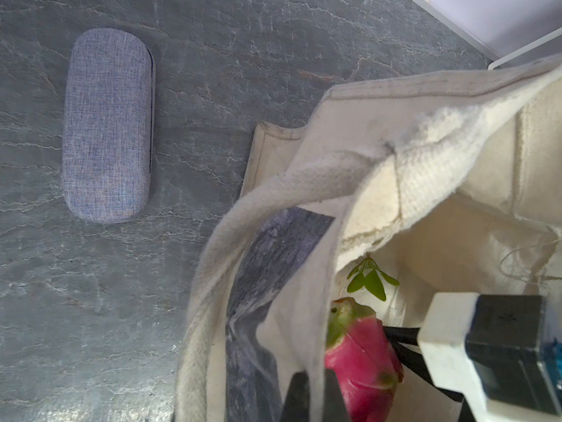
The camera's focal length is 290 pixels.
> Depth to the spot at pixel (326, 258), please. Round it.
Depth: 8 cm.
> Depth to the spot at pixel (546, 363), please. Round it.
Depth: 10 cm.
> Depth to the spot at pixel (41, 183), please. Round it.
Depth: 27 cm.
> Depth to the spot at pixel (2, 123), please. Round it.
Depth: 27 cm.
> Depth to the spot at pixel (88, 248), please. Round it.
Depth: 28 cm.
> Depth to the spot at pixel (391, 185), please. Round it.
Depth: 8 cm.
